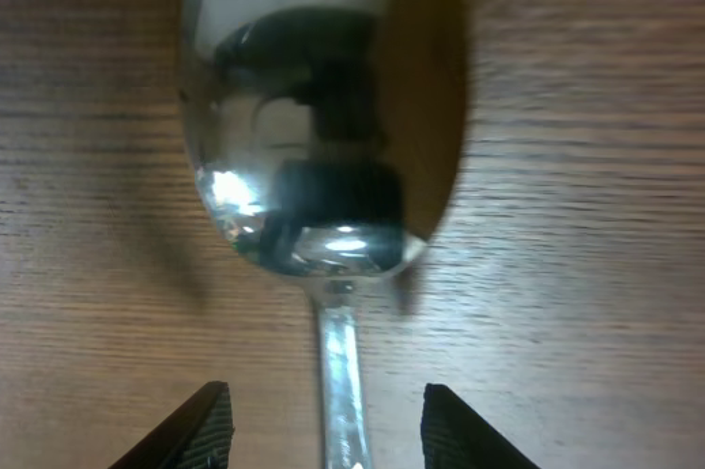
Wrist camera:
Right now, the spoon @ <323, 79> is 0.066 metres from the gripper tips.
